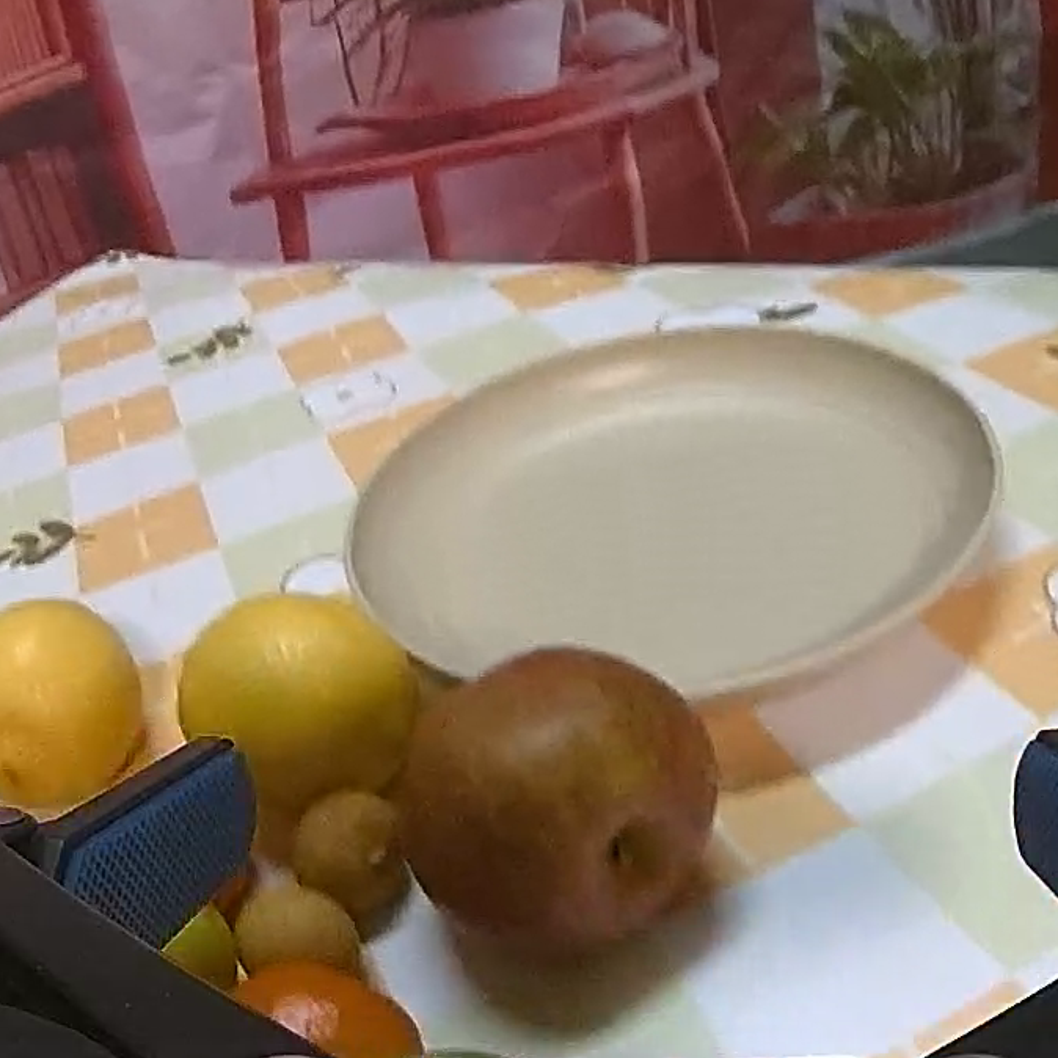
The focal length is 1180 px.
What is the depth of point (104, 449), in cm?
48.7
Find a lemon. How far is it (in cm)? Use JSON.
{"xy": [46, 713], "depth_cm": 27.5}
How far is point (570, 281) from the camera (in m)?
0.568
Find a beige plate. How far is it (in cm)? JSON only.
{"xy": [727, 507], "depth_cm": 37.4}
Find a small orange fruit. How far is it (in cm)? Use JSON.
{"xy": [316, 1003], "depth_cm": 20.1}
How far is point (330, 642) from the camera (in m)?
0.274
